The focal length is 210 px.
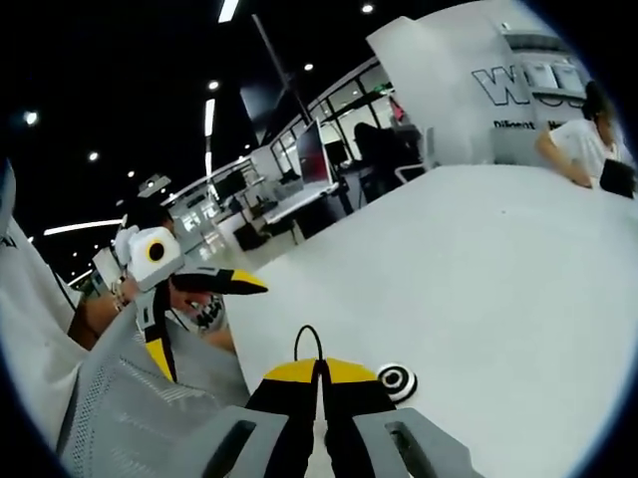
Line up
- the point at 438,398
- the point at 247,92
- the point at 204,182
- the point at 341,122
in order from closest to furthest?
the point at 438,398, the point at 247,92, the point at 341,122, the point at 204,182

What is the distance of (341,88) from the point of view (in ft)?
9.72

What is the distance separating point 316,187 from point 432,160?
1470mm

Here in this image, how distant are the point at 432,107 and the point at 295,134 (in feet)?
11.96

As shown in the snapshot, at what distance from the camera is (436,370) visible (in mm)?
165

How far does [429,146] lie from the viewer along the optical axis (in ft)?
5.12

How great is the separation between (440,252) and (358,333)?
21.0cm

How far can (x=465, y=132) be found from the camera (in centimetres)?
154.9

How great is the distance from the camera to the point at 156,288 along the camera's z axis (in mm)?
201

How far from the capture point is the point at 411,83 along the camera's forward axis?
63.85 inches

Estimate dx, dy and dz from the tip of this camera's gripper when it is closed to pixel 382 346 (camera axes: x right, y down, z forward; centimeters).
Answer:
(6.8, 4.7, 9.9)

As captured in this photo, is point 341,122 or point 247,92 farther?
point 341,122

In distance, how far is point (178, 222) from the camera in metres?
4.23

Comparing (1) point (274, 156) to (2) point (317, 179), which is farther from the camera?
(1) point (274, 156)

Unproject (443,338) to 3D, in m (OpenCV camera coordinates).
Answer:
(0.136, 0.095, 0.195)

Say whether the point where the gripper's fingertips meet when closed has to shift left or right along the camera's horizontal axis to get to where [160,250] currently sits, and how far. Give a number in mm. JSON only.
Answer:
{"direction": "left", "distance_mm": 198}

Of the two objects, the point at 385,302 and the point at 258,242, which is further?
the point at 258,242

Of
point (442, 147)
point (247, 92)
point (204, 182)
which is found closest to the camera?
point (247, 92)

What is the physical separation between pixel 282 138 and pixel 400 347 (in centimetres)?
561.8

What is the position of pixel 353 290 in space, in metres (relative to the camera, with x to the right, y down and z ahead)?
(0.053, 0.061, 0.344)

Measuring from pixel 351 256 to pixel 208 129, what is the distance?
349.1cm

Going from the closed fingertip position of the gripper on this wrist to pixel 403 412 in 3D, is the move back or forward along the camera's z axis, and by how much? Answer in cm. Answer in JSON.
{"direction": "back", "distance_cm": 7.5}

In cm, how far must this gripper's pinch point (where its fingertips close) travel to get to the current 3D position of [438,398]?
12.7

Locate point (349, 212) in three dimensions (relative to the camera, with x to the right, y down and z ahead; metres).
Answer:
(0.115, -0.170, 0.857)

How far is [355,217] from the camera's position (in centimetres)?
67.1

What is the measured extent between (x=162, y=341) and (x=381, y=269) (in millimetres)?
343

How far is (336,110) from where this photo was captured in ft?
10.95
